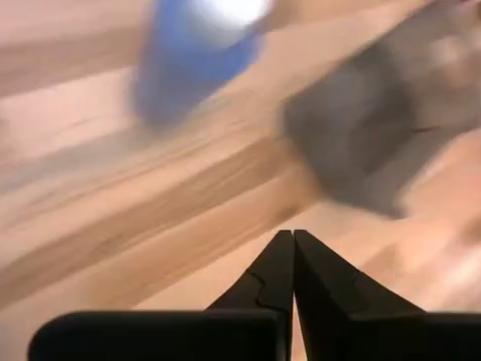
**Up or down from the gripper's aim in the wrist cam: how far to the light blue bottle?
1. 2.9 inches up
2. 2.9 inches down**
1.

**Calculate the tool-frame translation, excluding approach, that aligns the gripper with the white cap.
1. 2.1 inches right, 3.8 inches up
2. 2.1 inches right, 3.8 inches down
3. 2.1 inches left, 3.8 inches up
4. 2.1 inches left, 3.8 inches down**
3.

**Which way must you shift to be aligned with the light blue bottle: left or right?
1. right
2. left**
2.

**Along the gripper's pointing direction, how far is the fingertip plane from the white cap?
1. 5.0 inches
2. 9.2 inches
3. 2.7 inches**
2.

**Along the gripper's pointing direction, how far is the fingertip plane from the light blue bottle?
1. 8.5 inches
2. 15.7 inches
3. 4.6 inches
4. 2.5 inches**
1.

